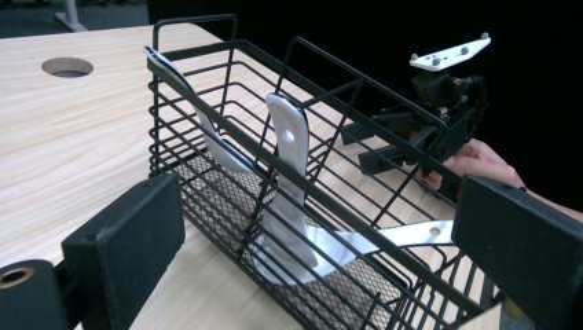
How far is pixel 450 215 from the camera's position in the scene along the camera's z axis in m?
0.345

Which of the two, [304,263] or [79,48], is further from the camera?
[79,48]

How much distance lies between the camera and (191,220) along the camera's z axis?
21.3 centimetres

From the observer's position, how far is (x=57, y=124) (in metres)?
0.281

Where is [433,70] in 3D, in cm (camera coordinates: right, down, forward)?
(14.6, -9.5, 30.0)

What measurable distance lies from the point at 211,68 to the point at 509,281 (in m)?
0.200

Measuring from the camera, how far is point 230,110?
37.9cm

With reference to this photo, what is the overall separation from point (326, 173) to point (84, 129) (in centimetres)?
25.1

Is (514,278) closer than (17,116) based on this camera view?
Yes

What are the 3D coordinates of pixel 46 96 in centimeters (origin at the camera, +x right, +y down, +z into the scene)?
(-25.0, -6.9, 30.3)

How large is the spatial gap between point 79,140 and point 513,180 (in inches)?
16.53

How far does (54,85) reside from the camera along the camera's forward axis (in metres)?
0.318

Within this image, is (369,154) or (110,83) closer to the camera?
(369,154)

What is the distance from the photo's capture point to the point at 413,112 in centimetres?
34.0

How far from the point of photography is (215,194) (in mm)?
264

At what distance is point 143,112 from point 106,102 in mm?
40

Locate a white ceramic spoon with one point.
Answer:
(283,217)

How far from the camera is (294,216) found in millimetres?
152
